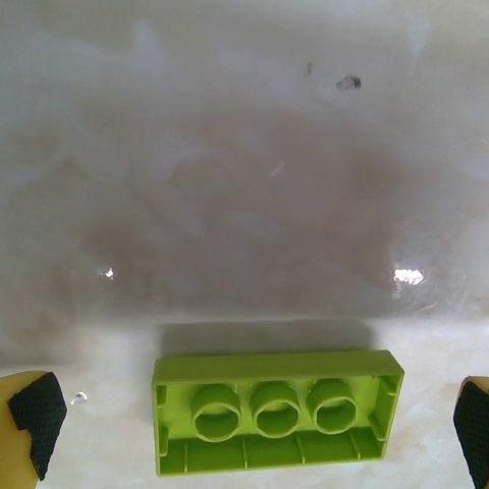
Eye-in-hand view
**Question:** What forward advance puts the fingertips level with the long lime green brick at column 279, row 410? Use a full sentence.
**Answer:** Ignoring sideways offset, the long lime green brick at column 279, row 410 is ahead of the fingertips along the approach axis by 1.1 centimetres.

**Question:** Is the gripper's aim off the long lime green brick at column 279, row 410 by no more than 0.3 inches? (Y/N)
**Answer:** N

